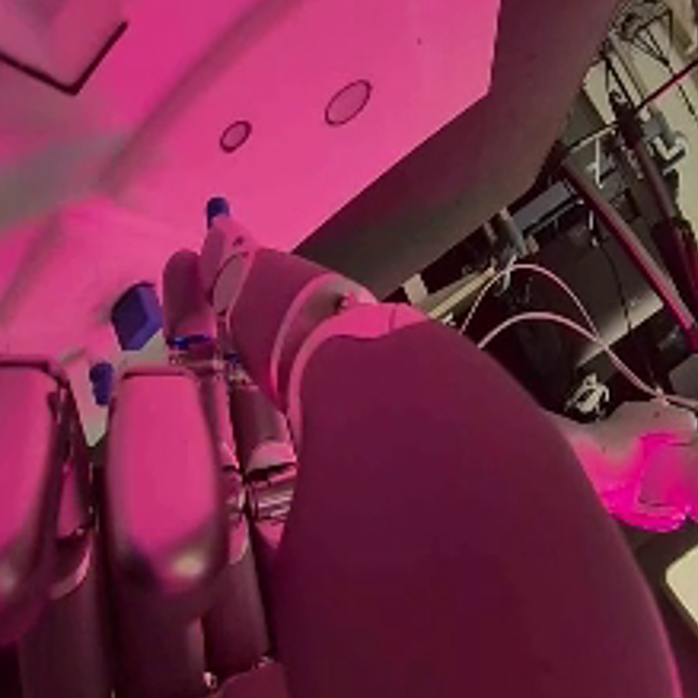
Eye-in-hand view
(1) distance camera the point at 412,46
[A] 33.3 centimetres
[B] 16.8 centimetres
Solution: [B]
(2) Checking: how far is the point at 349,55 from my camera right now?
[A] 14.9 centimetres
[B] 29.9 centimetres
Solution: [A]
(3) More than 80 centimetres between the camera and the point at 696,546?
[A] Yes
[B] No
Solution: [A]
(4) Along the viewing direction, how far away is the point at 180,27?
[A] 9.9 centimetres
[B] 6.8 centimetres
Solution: [A]
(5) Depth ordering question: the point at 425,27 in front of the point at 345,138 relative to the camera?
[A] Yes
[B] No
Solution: [A]
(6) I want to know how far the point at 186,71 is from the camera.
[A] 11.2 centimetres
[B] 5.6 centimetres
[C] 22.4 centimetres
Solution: [A]
